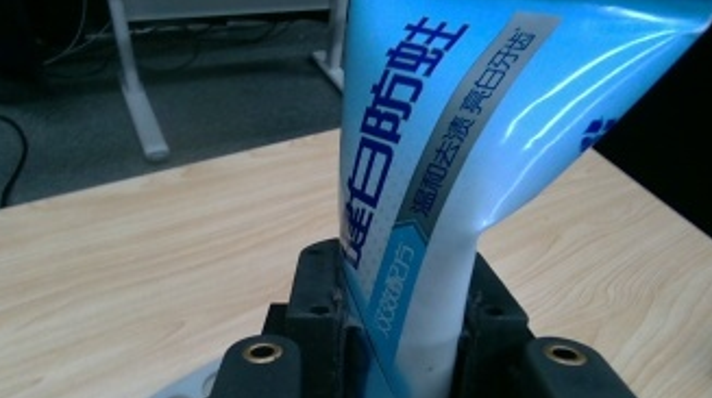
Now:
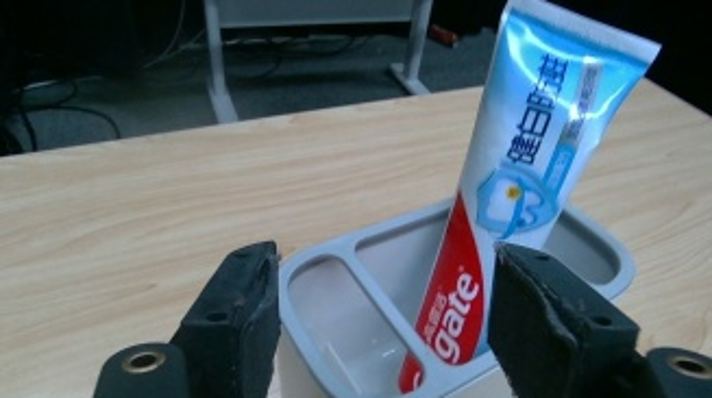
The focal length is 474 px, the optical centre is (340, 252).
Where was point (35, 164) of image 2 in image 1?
out of view
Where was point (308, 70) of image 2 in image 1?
[227, 61]
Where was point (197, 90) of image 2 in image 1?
[110, 85]
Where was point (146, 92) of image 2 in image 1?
[53, 90]
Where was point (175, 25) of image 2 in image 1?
[79, 15]
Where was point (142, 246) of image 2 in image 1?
[27, 336]
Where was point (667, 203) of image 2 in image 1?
[537, 239]
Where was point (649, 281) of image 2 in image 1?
hidden
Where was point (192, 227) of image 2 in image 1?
[80, 308]
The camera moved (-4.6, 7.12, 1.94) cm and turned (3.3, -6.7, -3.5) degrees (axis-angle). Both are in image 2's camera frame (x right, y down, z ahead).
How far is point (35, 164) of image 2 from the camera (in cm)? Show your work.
Same point in image 1: out of view, so can't triangulate
Depth ≈ 38.6 cm
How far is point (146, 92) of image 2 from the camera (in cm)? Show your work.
Same point in image 1: (53, 90)
Lens distortion: small
Corrected for the turn = (53, 90) rotated by (-3.3, 6.7, 3.5) degrees = (137, 114)
Disparity in y = 114 - 92 = 22 px
Pixels from centre = 114 - 252 = -138 px
Depth = (focal length × move down - pixels from centre × move ahead) / disparity = (474 × 7.12 - (-138) × 1.94) / 22 = (3374.88 - (-267.72)) / 22 = 3642.6 / 22 = 165.6 cm
